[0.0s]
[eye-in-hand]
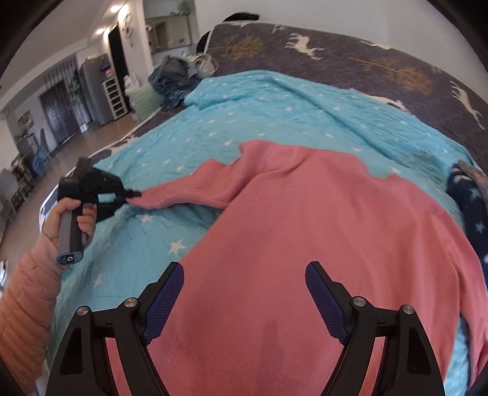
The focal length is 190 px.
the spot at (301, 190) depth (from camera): 233 mm.
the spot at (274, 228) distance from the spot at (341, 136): 460 mm.
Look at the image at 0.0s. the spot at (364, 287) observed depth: 149 mm.
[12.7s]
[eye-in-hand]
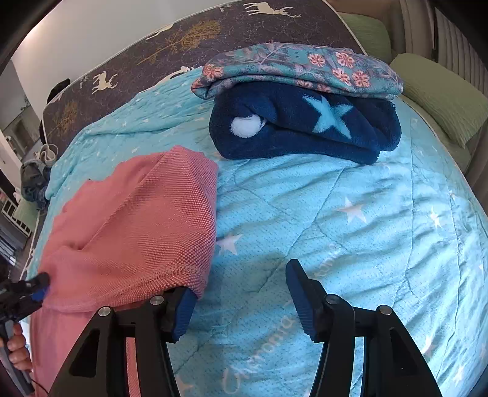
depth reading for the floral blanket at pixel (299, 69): 132 mm.
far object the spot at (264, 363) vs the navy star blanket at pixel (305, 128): The navy star blanket at pixel (305, 128).
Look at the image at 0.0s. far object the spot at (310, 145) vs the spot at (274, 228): The spot at (310, 145).
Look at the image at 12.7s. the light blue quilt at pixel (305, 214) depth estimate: 144 mm.
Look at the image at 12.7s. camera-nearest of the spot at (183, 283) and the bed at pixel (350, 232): The spot at (183, 283).
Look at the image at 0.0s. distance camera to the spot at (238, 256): 182 mm.
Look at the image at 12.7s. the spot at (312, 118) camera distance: 152 mm.
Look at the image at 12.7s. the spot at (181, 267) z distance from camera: 91 mm.
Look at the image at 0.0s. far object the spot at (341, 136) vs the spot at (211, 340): The spot at (341, 136).
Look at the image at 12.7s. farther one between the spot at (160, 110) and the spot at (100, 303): The spot at (160, 110).
